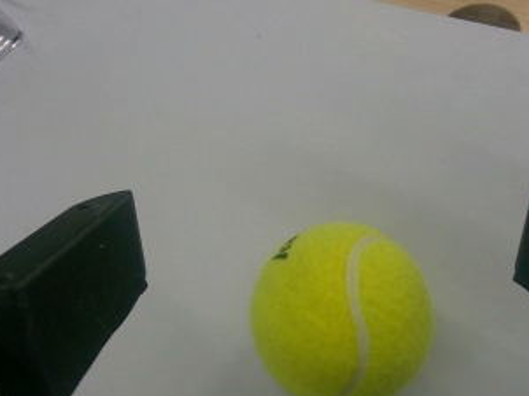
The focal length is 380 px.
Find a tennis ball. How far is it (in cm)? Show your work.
Position in the image: (342, 316)
Endpoints: (277, 253), (407, 383)
Apparent span = sqrt((407 - 277)^2 + (383 - 253)^2) = 184 px
Physical span: about 5.9 cm
Depth = focal length * physical span / apparent span = 380 * 5.9 / 184 = 12.2 cm
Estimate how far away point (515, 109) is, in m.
0.197
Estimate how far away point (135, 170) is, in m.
0.232
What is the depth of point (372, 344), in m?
0.111
